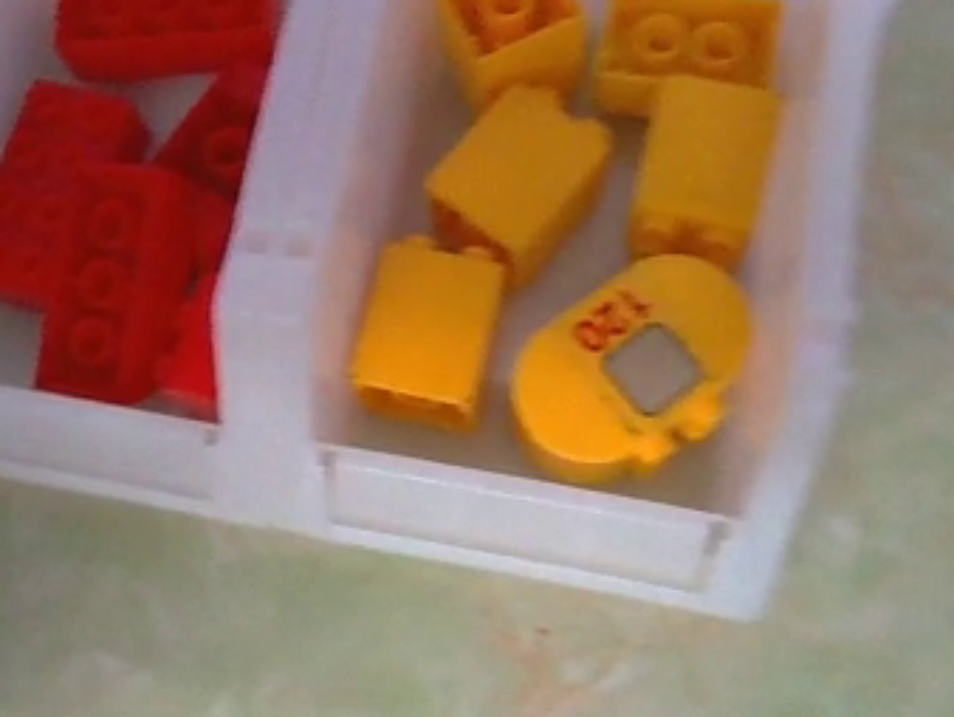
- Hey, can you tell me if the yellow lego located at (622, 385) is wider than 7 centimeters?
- Nope
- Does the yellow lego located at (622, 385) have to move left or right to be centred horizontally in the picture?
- Left
